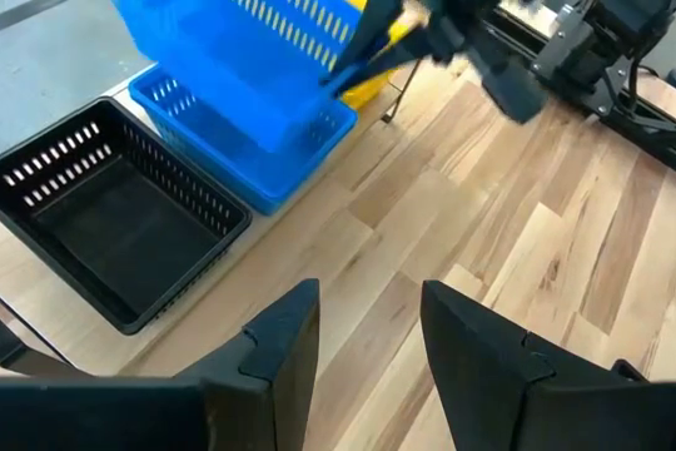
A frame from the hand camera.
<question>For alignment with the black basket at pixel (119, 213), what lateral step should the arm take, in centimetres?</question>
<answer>20.6 cm left.</answer>
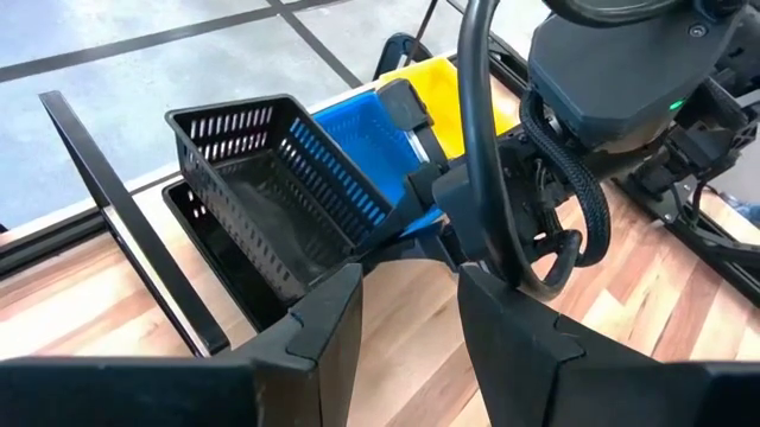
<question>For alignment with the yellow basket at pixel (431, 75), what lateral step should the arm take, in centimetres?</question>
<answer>5.0 cm right.</answer>
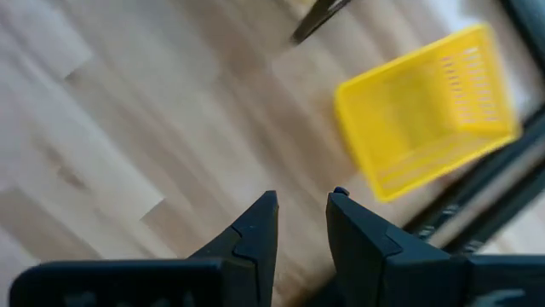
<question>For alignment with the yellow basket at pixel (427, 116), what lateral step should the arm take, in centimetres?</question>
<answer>16.2 cm right.</answer>
